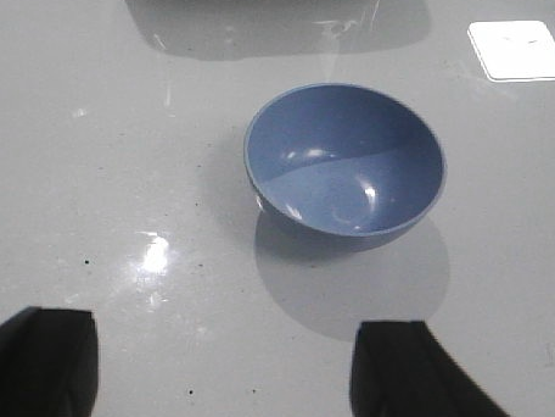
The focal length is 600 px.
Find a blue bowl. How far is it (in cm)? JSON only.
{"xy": [343, 162], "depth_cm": 45.7}
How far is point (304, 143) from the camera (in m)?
0.454
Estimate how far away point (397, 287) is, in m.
0.404
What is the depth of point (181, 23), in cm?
55.7
